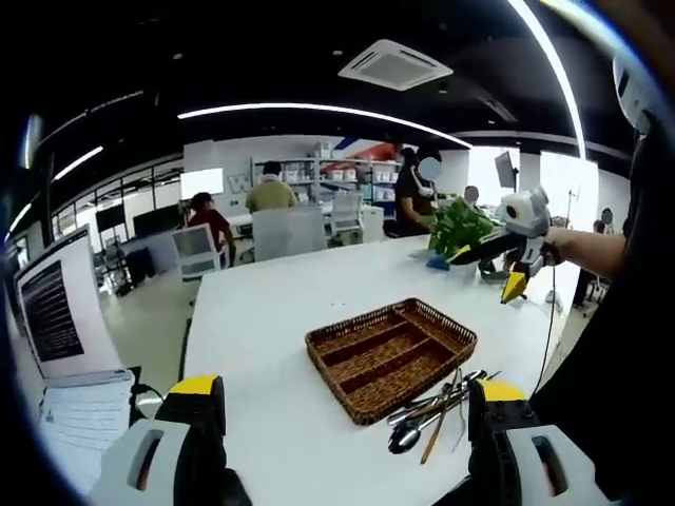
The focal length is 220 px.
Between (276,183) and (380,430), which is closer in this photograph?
(380,430)

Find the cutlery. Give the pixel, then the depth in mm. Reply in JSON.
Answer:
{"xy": [438, 412], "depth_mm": 343}

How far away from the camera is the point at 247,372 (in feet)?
1.40

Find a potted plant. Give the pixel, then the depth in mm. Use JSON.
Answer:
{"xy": [461, 226], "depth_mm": 833}

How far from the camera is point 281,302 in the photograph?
2.418 ft

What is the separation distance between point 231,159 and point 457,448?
17.385ft

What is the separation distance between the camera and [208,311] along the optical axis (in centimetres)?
65.7

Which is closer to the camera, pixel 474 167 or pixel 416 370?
pixel 416 370

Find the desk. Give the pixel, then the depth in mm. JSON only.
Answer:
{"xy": [263, 307], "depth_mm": 706}

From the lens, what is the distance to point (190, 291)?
2523 mm

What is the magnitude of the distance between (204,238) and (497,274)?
227.4 cm

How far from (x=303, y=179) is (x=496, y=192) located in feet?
15.07

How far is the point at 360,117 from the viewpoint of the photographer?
14.049 feet

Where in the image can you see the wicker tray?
[390,353]

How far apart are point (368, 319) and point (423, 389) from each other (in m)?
0.26

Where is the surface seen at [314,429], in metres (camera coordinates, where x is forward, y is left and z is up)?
(0.322, 0.062, -0.278)

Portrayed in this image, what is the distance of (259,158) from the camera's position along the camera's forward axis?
4154mm

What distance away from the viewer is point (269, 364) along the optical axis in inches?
18.20

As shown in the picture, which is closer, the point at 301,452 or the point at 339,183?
the point at 301,452

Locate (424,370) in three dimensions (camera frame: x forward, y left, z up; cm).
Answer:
(44.6, -16.7, -21.9)

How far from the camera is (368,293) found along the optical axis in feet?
2.61
